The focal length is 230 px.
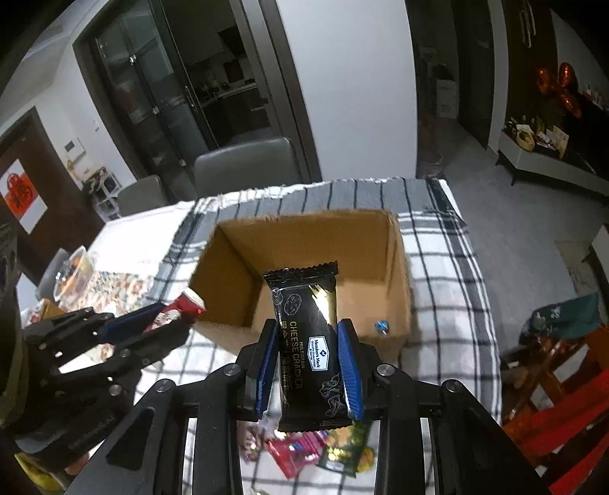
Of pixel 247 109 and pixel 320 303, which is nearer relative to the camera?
pixel 320 303

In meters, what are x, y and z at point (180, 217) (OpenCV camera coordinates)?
(-0.400, -0.140, 0.651)

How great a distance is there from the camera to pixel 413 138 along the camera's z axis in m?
1.098

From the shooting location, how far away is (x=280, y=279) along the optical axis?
128 millimetres

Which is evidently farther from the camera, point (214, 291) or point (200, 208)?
point (200, 208)

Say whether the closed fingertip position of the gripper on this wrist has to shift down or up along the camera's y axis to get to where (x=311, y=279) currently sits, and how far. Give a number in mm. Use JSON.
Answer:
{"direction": "up", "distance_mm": 27}

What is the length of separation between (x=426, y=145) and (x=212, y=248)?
1.959m

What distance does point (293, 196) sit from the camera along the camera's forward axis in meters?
0.569

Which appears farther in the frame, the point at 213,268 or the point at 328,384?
the point at 213,268

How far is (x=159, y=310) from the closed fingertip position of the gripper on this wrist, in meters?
0.111

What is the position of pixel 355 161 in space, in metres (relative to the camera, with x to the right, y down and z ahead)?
(0.284, -0.606, 1.303)

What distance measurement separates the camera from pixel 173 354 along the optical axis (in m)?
0.363

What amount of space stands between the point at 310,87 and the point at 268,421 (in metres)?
1.321

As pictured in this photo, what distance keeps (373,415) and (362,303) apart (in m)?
0.289

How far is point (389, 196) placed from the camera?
49.5cm

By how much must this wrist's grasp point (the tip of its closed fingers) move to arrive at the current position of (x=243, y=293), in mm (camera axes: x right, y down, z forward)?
(-106, 15, 242)

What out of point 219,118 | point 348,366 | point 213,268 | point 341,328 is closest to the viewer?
point 348,366

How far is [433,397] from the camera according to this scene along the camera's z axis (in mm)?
63

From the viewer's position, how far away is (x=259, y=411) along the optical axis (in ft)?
0.217

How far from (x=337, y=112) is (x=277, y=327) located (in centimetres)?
127.6

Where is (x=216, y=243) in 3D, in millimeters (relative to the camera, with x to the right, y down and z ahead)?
(-124, -26, 301)

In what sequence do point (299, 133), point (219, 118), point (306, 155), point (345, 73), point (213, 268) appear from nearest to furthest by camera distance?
point (213, 268)
point (345, 73)
point (299, 133)
point (306, 155)
point (219, 118)

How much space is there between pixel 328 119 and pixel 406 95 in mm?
450

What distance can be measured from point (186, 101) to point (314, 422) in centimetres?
174.2

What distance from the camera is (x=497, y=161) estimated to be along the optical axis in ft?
5.188

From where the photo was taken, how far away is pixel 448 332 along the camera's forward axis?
0.291m

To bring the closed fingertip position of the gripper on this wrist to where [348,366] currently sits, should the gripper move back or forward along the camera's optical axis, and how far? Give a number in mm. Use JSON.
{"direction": "back", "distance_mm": 44}
